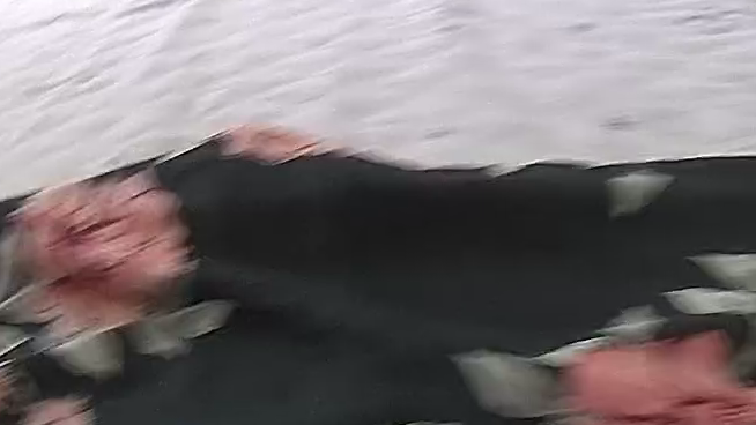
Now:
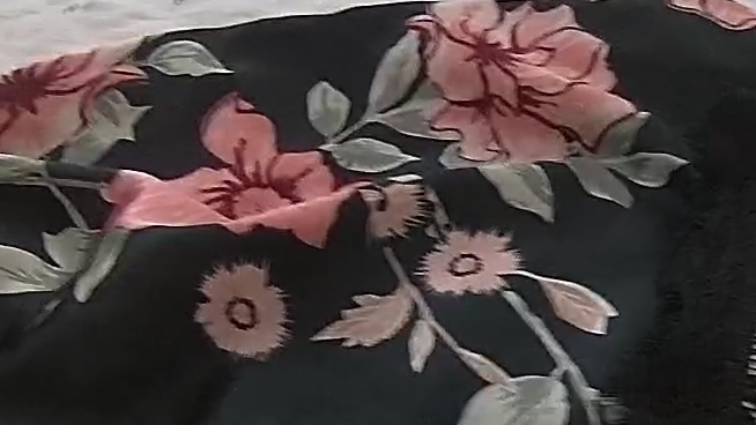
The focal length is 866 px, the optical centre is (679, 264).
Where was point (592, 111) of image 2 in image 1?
[150, 274]
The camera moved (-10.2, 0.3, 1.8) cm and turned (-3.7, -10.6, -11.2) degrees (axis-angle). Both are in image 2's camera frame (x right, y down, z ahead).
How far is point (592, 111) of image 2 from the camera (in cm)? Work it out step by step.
Match in image 1: (150, 274)
Lens distortion: too large to triangulate
Depth by eye ≈ 27.2 cm
